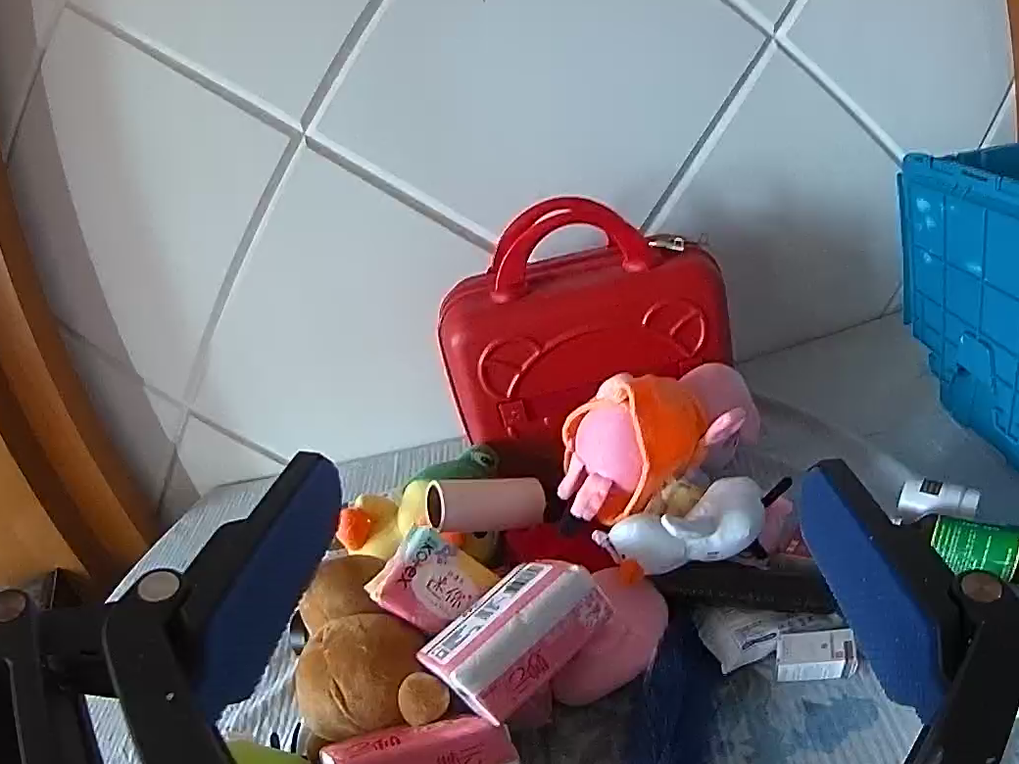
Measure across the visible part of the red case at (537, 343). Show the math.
True size ≈ 29.4 cm
Opposite edges: (453, 399), (693, 243)
Apparent size = √((693 - 453)² + (399 - 243)²) = 286 px
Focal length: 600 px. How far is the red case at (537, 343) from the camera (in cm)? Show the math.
Depth = focal length × true size / apparent size = 600 × 29.4 / 286 = 61.7 cm
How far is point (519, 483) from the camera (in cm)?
51.7
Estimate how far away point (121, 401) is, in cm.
70.8
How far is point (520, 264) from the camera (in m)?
0.587
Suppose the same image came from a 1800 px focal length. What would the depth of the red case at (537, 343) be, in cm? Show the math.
Depth = focal length × true size / apparent size = 1800 × 29.4 / 286 = 185.0 cm
